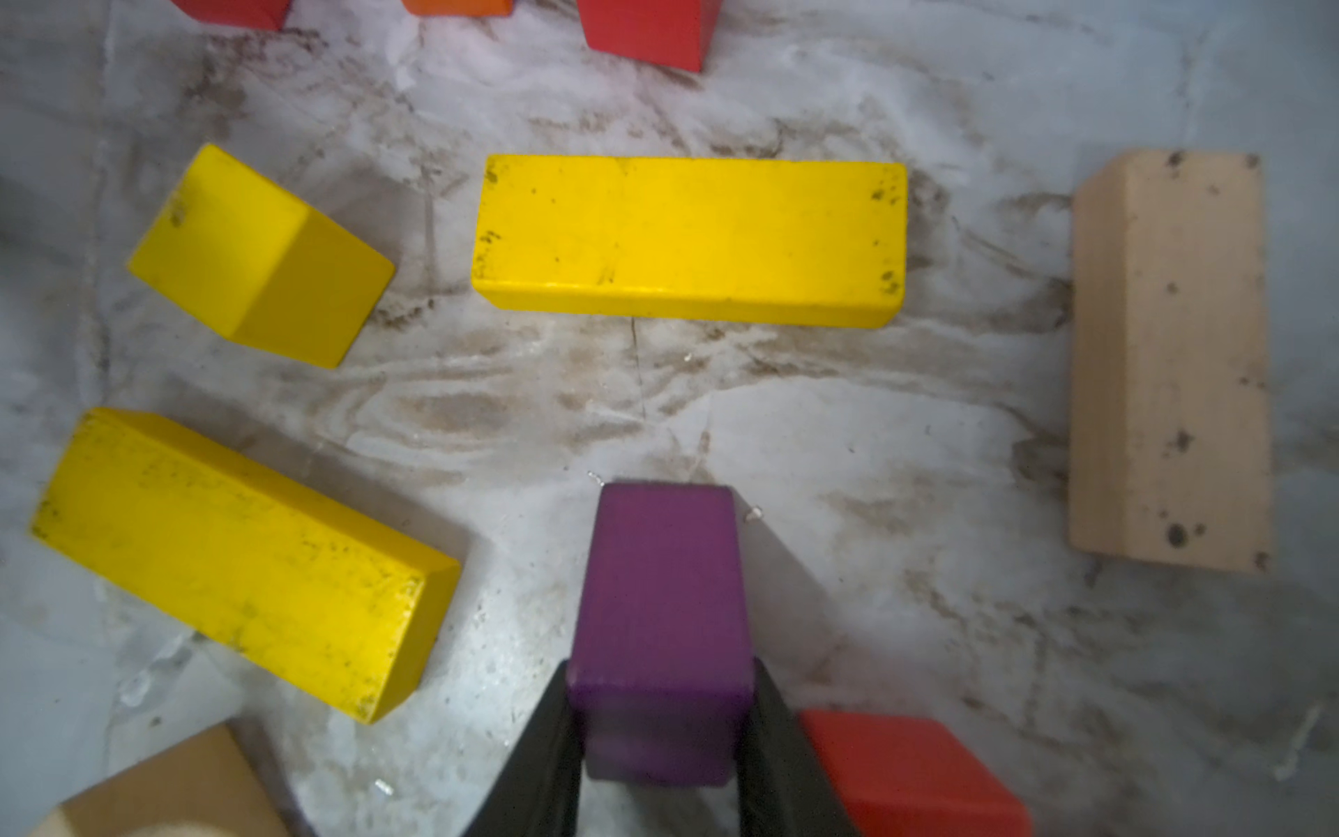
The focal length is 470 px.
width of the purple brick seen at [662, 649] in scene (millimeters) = 29
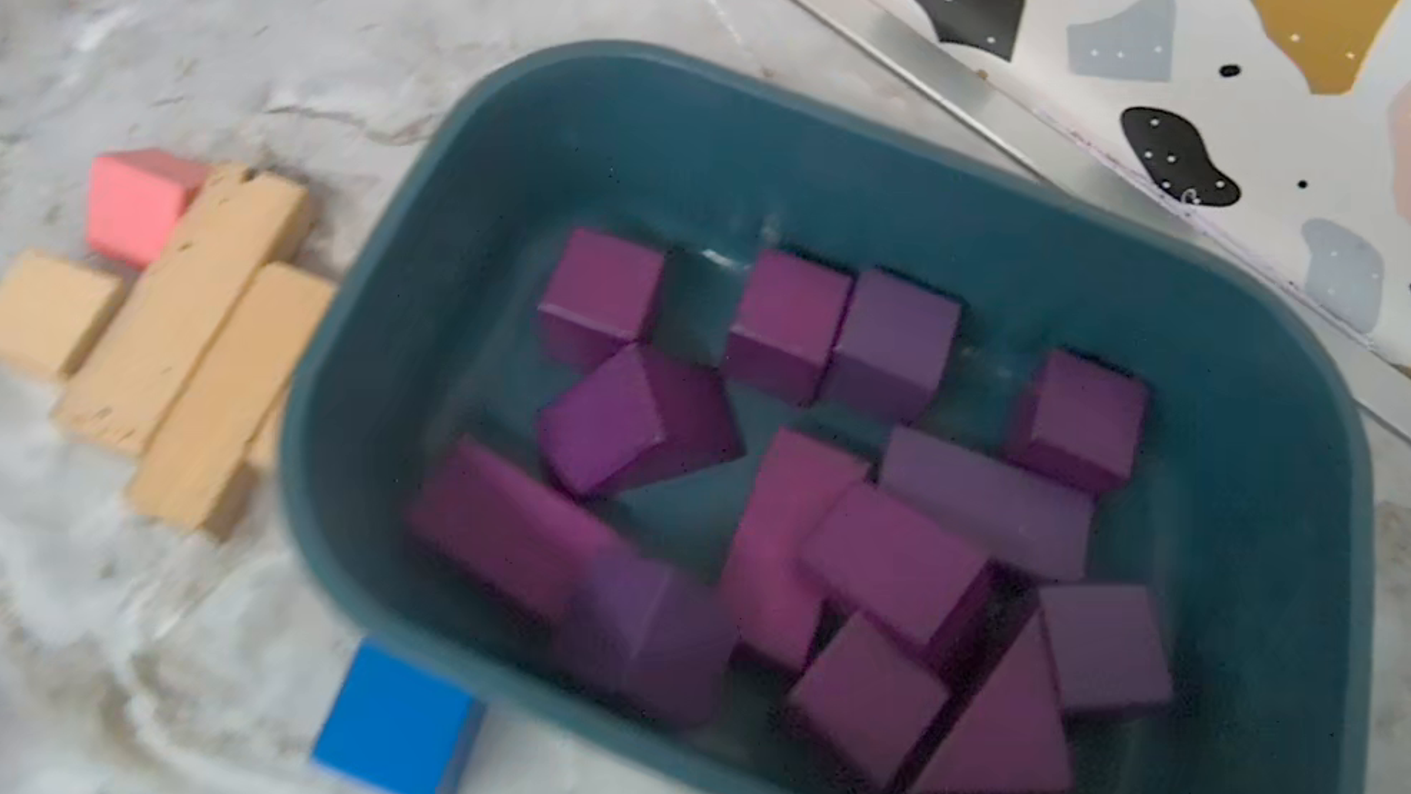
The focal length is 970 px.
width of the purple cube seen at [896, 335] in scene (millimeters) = 31
